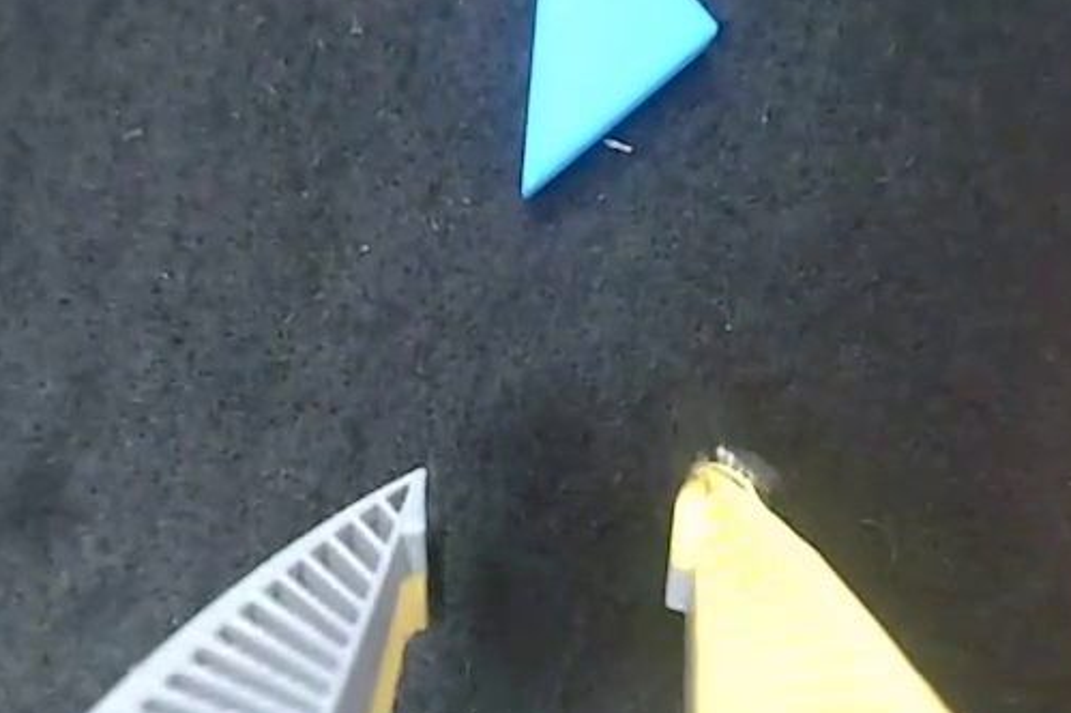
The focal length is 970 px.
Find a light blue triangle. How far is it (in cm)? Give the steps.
Location: (602, 22)
Endpoints: (532, 23), (714, 39)
Span in the image = √((714 − 532)² + (39 − 23)²) = 183 px
True span ≈ 2.5 cm
Depth = focal length × true span ÷ span in the image = 970 × 2.5 ÷ 183 = 13.3 cm
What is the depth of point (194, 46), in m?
0.145
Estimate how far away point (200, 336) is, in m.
0.145
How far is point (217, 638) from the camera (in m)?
0.099
